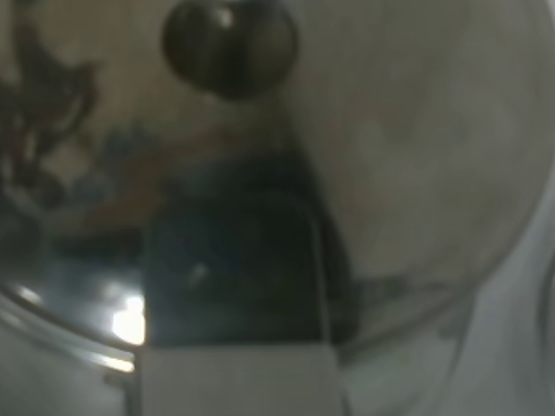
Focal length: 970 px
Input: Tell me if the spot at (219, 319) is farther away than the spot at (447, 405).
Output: No
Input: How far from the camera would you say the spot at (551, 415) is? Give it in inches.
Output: Approx. 12.1 in
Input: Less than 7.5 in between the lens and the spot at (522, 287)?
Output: No
